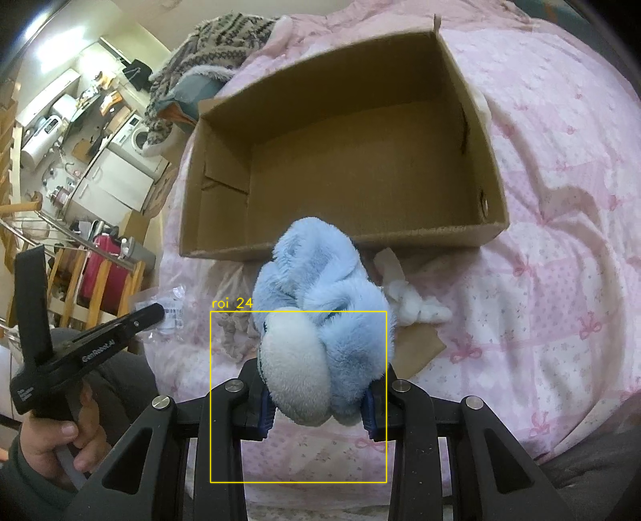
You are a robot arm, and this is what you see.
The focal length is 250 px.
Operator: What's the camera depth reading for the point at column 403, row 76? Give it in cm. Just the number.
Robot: 17.6
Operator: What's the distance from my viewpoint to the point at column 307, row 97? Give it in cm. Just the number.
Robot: 22.4
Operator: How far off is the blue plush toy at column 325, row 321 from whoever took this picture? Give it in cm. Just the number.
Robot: 8.6
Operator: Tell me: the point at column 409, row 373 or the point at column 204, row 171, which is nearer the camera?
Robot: point at column 409, row 373
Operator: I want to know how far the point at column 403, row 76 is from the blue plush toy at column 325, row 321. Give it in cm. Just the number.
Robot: 25.0
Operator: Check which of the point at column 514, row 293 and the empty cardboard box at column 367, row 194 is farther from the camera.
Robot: empty cardboard box at column 367, row 194
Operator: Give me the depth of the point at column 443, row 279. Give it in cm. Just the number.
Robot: 18.7
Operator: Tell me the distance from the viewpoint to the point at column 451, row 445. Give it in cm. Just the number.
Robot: 6.1
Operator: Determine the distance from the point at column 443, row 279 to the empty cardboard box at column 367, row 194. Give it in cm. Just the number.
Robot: 11.6
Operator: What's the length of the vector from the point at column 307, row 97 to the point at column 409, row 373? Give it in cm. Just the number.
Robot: 29.2
